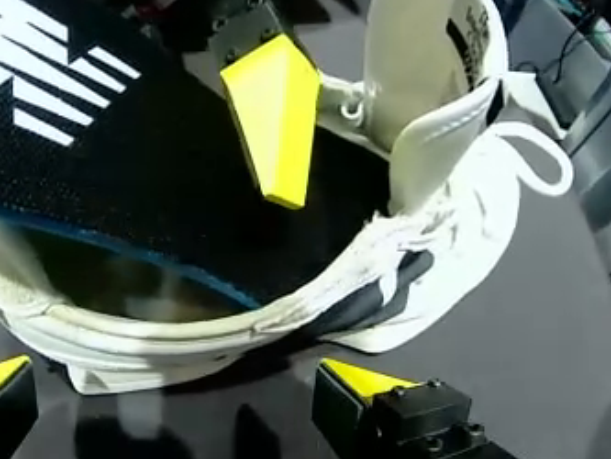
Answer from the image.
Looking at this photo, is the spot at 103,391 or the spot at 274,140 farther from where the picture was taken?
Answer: The spot at 103,391.
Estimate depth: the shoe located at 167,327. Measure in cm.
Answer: About 10.3 cm.
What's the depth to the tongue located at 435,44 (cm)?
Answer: About 10.5 cm.
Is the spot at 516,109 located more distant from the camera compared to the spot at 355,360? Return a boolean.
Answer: True
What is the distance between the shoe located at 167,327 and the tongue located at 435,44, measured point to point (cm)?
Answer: About 11.6 cm.
